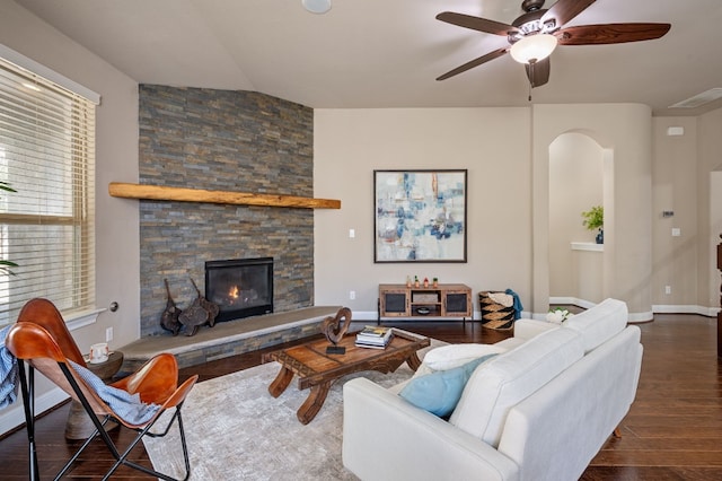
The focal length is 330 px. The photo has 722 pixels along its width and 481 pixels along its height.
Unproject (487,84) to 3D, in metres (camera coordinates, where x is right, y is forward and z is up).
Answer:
(1.44, 3.78, 1.77)

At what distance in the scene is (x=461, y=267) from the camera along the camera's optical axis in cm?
464

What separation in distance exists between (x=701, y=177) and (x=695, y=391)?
155 inches

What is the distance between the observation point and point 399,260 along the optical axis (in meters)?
4.64

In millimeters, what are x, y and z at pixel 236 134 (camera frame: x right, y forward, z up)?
(-1448, 3871, 1225)

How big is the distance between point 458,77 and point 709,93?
10.6 ft

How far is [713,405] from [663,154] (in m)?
4.14

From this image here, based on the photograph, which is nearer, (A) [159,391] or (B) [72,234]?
(A) [159,391]

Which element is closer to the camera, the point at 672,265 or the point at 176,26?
the point at 176,26

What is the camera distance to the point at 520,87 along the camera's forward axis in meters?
3.88

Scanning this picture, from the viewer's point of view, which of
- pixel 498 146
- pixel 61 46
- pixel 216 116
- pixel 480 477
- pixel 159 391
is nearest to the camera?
pixel 480 477

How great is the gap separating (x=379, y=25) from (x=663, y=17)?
86.1 inches

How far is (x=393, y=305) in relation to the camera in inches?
169

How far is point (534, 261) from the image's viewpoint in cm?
453

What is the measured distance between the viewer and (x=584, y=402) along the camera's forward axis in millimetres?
1361

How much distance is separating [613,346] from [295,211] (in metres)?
3.61

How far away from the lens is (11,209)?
2264mm

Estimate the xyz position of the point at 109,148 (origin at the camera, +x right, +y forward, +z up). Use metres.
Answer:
(-2.30, 3.06, 0.84)

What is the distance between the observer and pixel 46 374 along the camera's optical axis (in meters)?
1.29

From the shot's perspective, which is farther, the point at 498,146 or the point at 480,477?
the point at 498,146

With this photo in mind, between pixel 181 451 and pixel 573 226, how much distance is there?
6.05 m

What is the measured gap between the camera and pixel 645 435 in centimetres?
202

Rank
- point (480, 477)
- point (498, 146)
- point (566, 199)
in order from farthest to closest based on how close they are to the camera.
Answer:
1. point (566, 199)
2. point (498, 146)
3. point (480, 477)
